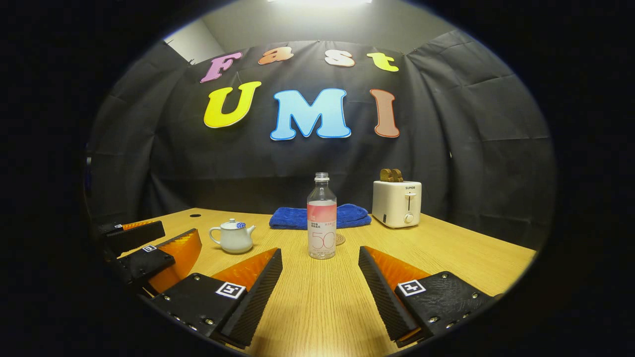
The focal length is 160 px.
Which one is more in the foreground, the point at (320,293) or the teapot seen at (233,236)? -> Looks like the point at (320,293).
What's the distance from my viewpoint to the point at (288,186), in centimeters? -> About 68.7 cm.
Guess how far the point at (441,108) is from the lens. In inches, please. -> Looks like 24.0 in.
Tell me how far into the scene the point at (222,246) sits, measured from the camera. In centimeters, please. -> 28.1 cm or so.
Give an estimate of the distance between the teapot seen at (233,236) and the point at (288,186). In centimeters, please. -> About 42.0 cm, straight-line.
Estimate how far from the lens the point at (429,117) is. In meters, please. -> It's about 0.667 m away.
